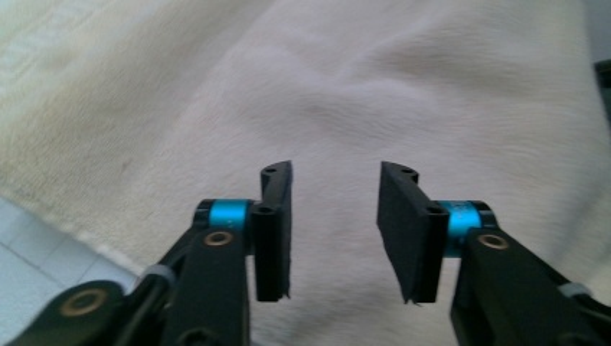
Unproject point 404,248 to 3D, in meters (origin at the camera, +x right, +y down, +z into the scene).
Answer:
(0.027, 0.021, 0.085)

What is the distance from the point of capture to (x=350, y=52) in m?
0.228

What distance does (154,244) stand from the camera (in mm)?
159

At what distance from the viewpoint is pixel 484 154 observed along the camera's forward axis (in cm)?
18.1

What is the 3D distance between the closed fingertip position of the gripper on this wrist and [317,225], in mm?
53

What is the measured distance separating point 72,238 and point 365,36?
0.229 metres

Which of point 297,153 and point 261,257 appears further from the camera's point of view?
point 297,153

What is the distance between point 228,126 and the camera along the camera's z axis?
0.196 m

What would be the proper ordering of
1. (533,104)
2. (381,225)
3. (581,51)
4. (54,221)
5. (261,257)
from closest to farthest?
(261,257) < (381,225) < (54,221) < (533,104) < (581,51)

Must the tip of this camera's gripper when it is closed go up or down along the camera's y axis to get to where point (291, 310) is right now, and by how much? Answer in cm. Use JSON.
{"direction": "down", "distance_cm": 5.5}

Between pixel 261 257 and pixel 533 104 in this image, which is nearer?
pixel 261 257

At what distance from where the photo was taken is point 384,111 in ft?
0.654

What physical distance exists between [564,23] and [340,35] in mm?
171

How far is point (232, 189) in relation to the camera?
17.4cm

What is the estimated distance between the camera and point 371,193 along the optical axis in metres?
0.170

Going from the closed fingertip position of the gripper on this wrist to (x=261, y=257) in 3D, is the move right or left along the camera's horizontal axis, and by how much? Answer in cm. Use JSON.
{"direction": "left", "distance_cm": 2.1}

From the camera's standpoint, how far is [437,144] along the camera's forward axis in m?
0.185

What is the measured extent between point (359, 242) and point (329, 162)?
0.050m

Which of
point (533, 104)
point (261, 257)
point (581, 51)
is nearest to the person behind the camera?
point (261, 257)

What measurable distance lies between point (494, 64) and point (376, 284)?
0.174m

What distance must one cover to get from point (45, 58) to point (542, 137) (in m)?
0.349

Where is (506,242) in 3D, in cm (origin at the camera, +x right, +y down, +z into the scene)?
(4.4, 1.5, 6.9)

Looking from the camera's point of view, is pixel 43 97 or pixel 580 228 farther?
pixel 43 97

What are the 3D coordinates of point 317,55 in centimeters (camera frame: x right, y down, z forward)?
(0.9, -8.6, 22.7)

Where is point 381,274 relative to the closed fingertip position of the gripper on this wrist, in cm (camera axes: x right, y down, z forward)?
(2.6, 4.1, 3.5)

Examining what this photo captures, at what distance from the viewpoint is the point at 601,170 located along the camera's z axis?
0.572ft

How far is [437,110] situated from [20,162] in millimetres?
259
